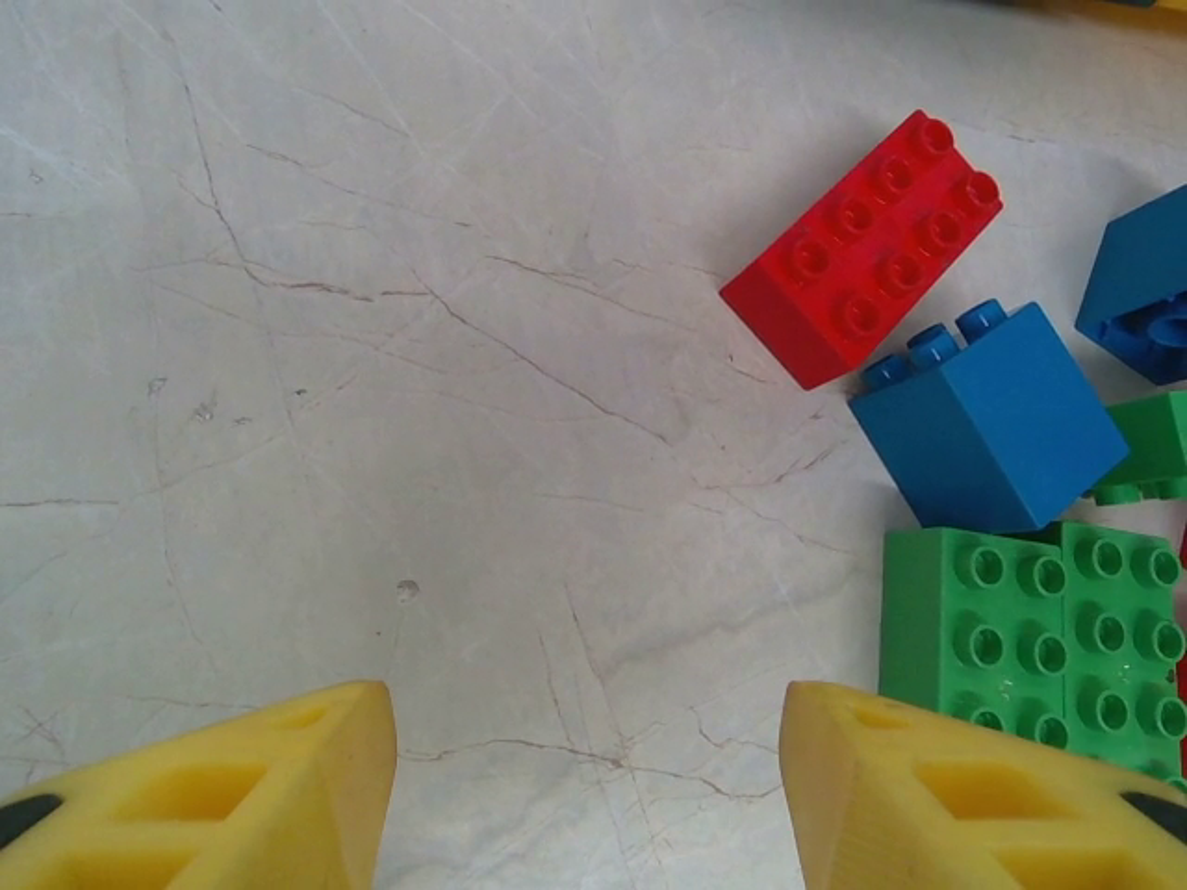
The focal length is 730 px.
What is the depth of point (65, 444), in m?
0.13
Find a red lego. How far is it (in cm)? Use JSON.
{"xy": [829, 288], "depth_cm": 15.4}
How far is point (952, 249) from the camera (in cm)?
16.2
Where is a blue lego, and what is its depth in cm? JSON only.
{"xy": [991, 431], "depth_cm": 14.5}
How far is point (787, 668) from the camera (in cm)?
15.8
